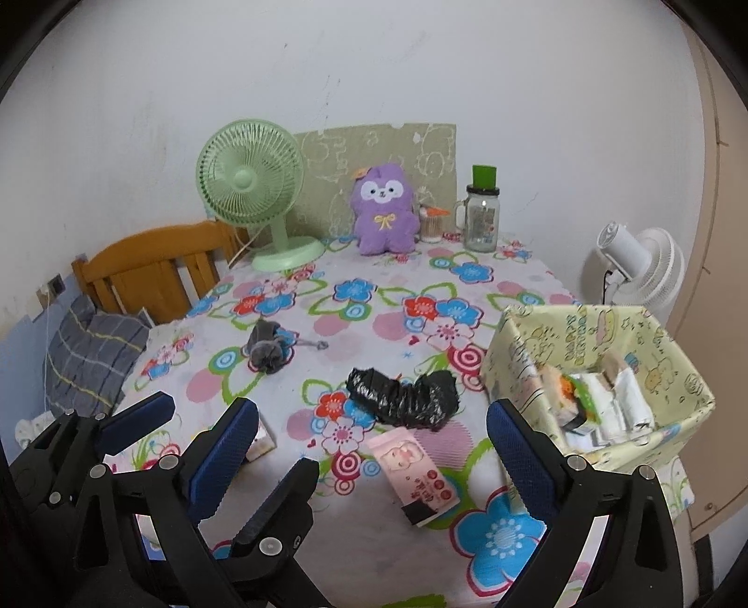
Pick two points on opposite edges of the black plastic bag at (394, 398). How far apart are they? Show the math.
Actual size: about 9.8 cm
Endpoints: (350, 398), (458, 400)
Size in the image = sqrt((458 - 350)^2 + (400 - 398)^2) = 108 px
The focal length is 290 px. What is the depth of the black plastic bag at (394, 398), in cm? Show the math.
Distance from the camera = focal length * actual size / size in the image = 290 * 9.8 / 108 = 26.3 cm
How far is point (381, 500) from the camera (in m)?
0.20
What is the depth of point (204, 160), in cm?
41.1
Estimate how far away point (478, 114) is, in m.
0.52
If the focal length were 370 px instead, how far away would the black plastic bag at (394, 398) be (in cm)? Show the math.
Distance from the camera = focal length * actual size / size in the image = 370 * 9.8 / 108 = 33.6 cm
